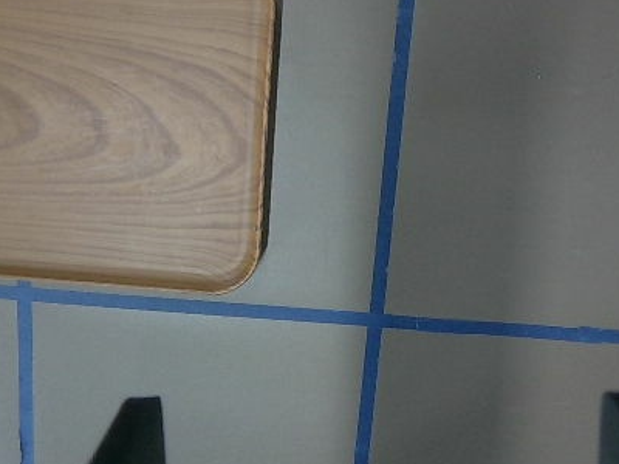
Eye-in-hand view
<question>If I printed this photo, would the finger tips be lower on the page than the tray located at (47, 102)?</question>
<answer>yes</answer>
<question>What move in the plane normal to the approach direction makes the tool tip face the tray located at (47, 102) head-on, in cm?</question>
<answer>19.3 left, 5.7 up</answer>
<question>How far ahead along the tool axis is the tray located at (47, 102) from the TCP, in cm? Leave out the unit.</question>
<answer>31.3</answer>
